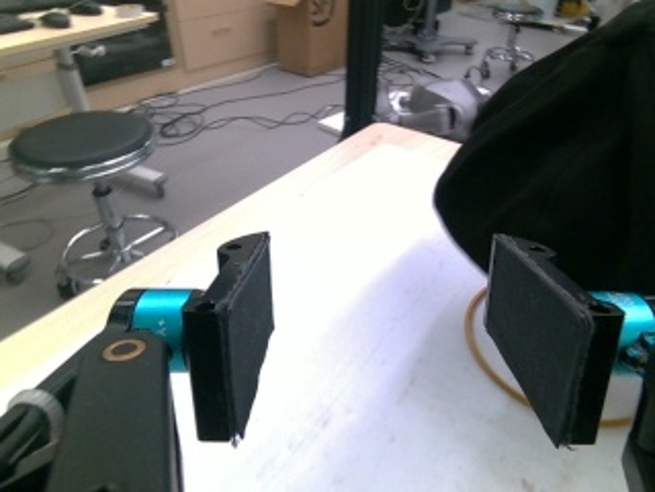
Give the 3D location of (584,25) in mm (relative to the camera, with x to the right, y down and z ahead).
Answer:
(2344, -2008, 3966)

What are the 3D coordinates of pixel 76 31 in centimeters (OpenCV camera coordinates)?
(-69.1, -59.0, 123.2)

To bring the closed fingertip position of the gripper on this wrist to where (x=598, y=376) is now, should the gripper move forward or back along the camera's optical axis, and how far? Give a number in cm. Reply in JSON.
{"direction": "back", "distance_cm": 4.3}

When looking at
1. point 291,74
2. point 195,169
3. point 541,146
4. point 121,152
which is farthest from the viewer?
point 291,74

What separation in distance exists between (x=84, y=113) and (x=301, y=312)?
3.409ft

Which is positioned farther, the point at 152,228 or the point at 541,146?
the point at 152,228

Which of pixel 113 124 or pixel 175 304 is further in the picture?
pixel 113 124

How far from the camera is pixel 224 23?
2.73m

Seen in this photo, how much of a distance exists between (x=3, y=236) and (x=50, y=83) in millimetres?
576

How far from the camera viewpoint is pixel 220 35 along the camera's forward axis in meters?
2.74

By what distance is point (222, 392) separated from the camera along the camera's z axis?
0.244ft

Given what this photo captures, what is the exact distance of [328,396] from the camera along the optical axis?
0.34 metres

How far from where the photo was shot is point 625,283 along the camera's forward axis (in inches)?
8.74

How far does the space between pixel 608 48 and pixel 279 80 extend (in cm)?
283.0

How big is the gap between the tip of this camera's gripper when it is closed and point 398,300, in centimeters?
31.1

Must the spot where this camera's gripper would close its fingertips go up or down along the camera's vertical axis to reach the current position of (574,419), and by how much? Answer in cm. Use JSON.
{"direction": "down", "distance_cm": 2.1}

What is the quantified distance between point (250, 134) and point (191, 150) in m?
0.31

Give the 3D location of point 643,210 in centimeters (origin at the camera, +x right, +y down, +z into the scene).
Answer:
(15.2, -1.7, 20.9)

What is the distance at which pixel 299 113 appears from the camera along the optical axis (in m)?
2.42

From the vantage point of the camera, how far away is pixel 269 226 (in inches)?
19.99

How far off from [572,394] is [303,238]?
0.42 metres

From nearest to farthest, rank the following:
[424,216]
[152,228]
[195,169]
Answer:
[424,216]
[152,228]
[195,169]

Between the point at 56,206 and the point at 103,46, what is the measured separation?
1072 millimetres

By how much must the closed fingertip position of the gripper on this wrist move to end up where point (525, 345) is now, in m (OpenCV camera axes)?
(0.027, 0.012, -0.026)

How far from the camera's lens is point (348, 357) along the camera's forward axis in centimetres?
36.3

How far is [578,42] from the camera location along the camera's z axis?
24.1cm

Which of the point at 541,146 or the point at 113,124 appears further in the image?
the point at 113,124
